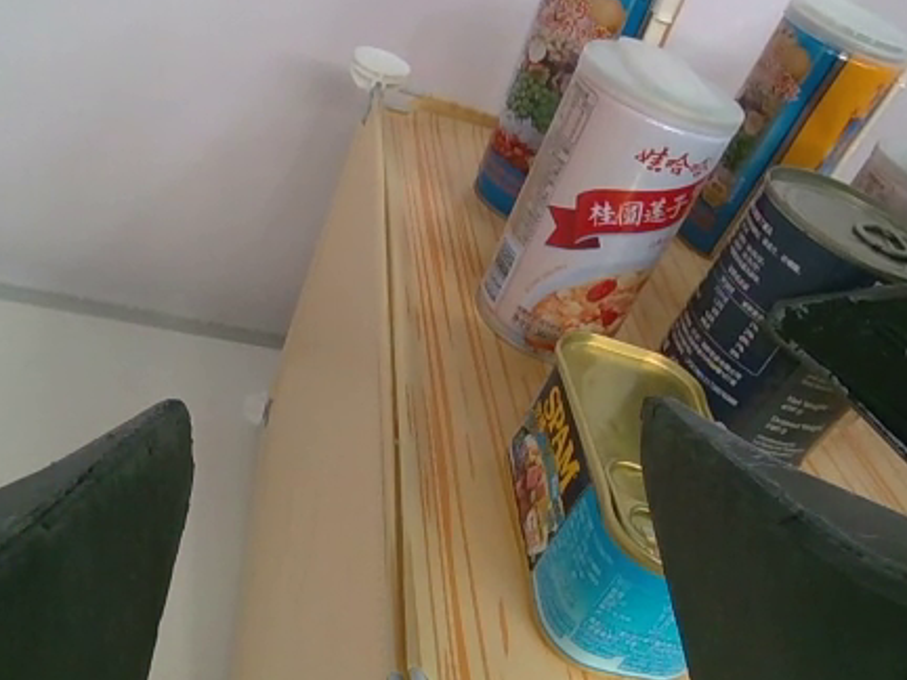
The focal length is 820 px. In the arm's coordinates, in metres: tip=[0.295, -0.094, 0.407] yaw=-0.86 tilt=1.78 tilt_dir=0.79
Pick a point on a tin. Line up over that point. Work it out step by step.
Tin: pixel (584, 523)
Where the gripper would land: (294, 653)
Error right in the picture ≈ 0.068 m
Error up in the picture ≈ 0.035 m
Picture right, in the arm's axes = (cos(yaw), sin(yaw)) = (cos(-0.86), sin(-0.86)) = (0.652, -0.758)
Picture up, in the arm's axes = (-sin(yaw), cos(yaw)) = (0.758, 0.652)
Move = error right · picture right + error up · picture up = 0.068 · (0.652, -0.758) + 0.035 · (0.758, 0.652) = (0.071, -0.029) m
New position = tip + move = (0.295, -0.094) + (0.071, -0.029) = (0.366, -0.123) m
Length of the move = √(0.071² + (-0.029)²) = 0.077 m
Lined up already (within 0.02 m)? 0.077 ≥ 0.02, so no
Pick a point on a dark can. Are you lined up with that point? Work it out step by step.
Dark can: pixel (813, 236)
Where the gripper would land: (294, 653)
Error right in the picture ≈ 0.137 m
Error up in the picture ≈ 0.126 m
Picture right, in the arm's axes = (cos(yaw), sin(yaw)) = (cos(-0.86), sin(-0.86)) = (0.652, -0.758)
Picture up, in the arm's axes = (-sin(yaw), cos(yaw)) = (0.758, 0.652)
Move = error right · picture right + error up · picture up = 0.137 · (0.652, -0.758) + 0.126 · (0.758, 0.652) = (0.185, -0.022) m
New position = tip + move = (0.295, -0.094) + (0.185, -0.022) = (0.480, -0.116) m
Length of the move = √(0.185² + (-0.022)²) = 0.186 m
Lined up (within 0.02 m)? 0.186 ≥ 0.02, so no
